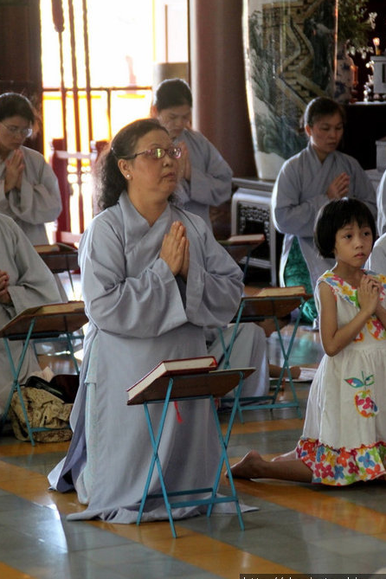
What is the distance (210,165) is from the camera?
9.18m

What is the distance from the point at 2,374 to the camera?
23.6ft

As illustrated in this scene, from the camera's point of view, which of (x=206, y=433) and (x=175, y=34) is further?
(x=175, y=34)

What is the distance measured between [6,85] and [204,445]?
6255mm

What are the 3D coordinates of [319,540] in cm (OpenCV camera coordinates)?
(37, 74, 490)

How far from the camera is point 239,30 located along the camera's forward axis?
40.5 feet

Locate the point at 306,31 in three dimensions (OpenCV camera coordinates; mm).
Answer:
(749, -1698, 10911)

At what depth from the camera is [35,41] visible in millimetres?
11232

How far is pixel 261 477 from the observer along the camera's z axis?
576 centimetres

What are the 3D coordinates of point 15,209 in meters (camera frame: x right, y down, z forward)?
(-0.99, -0.45, 9.22)

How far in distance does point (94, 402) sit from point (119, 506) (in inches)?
13.5

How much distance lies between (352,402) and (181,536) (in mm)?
930

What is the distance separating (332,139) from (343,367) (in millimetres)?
3553

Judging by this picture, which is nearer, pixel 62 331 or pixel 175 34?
pixel 62 331

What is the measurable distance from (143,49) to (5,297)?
1111 centimetres

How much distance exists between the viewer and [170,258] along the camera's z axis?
5162 mm

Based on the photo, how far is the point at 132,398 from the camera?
4892 millimetres

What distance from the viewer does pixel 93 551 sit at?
4.80 meters

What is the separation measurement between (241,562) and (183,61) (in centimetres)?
1358

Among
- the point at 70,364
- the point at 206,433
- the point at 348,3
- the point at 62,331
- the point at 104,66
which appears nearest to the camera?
the point at 206,433

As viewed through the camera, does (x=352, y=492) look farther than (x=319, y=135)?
No

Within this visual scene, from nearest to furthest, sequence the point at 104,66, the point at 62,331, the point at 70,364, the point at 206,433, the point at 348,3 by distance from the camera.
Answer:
the point at 206,433, the point at 62,331, the point at 70,364, the point at 348,3, the point at 104,66

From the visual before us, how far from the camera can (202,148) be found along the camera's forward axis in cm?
914
